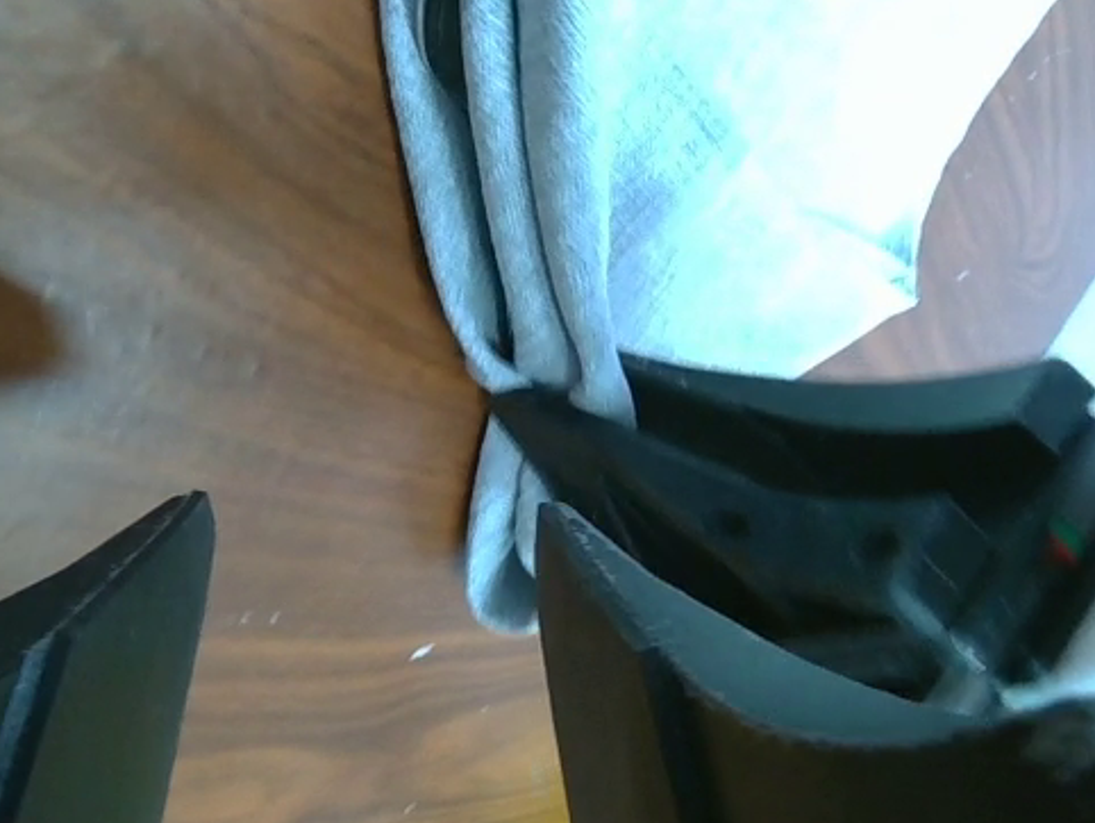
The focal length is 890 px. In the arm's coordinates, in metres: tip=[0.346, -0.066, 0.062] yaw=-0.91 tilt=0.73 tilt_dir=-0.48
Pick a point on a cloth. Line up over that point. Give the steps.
Cloth: at (739, 26)
Going straight down, the gripper lands at: (215, 381)
Error right in the image ≈ 0.157 m
Error up in the image ≈ 0.053 m
Image right, in the arm's axes = (cos(yaw), sin(yaw)) = (cos(-0.91), sin(-0.91)) = (0.614, -0.790)
Image up, in the arm's axes = (-sin(yaw), cos(yaw)) = (0.790, 0.614)
Move = error right × image right + error up × image up = 0.157 × (0.614, -0.790) + 0.053 × (0.790, 0.614) = (0.138, -0.091) m
New position = tip + move = (0.346, -0.066) + (0.138, -0.091) = (0.484, -0.157) m
Length of the move = √(0.138² + (-0.091)²) = 0.165 m
Lined up before moving (within 0.02 m)? 0.165 ≥ 0.02, so no
